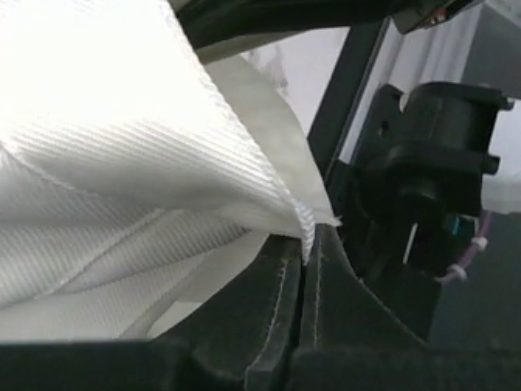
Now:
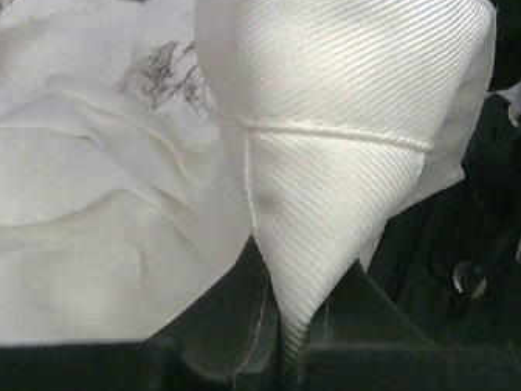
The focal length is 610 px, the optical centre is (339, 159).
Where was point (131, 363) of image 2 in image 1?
on the gripper
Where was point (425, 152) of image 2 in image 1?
moved
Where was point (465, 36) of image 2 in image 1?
moved
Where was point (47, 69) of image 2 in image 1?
out of view
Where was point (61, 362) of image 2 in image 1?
on the gripper
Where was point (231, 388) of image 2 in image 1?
on the gripper
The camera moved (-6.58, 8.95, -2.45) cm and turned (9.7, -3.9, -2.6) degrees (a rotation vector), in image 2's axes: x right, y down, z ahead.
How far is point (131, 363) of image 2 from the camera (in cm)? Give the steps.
Match in image 1: it moves with the camera, so can't triangulate
Depth by eye ≈ 3.6 cm
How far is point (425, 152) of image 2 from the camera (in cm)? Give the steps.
Match in image 1: it moved, so can't triangulate
Depth by eye ≈ 10.1 cm
